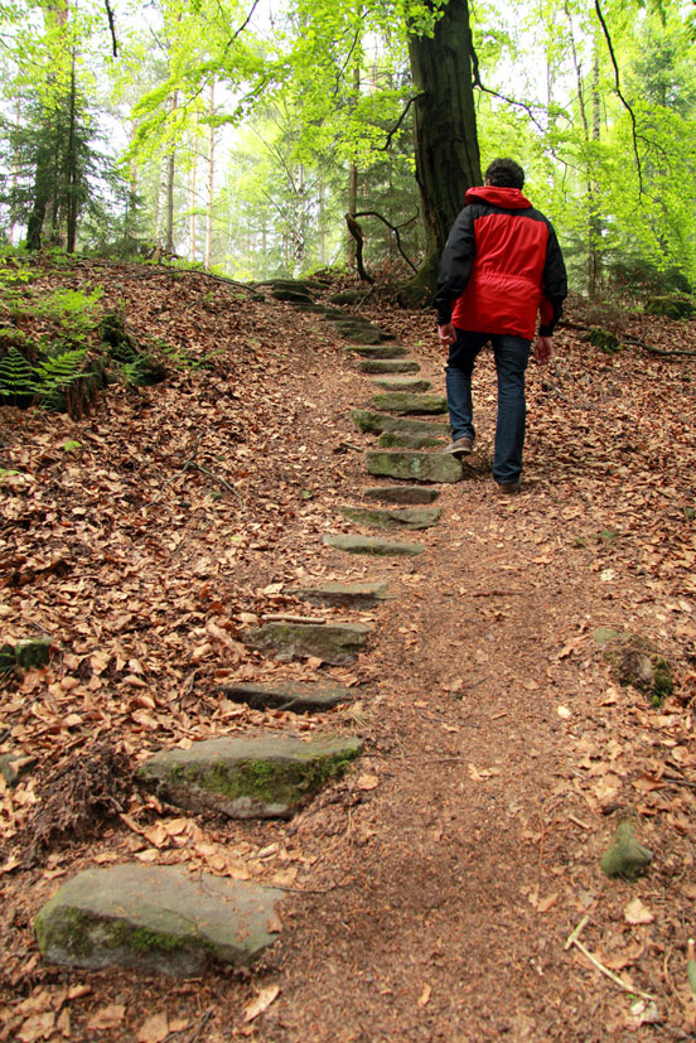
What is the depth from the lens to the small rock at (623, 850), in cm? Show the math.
Edge pixels: (626, 822), (626, 879)
Physical size across the line of sight ≈ 18.8 cm
Size in pixels = 879 − 822 = 57 px
Focal length ≈ 600 px
Depth = focal length × physical size ÷ size in pixels = 600 × 18.8 ÷ 57 = 197.9 cm
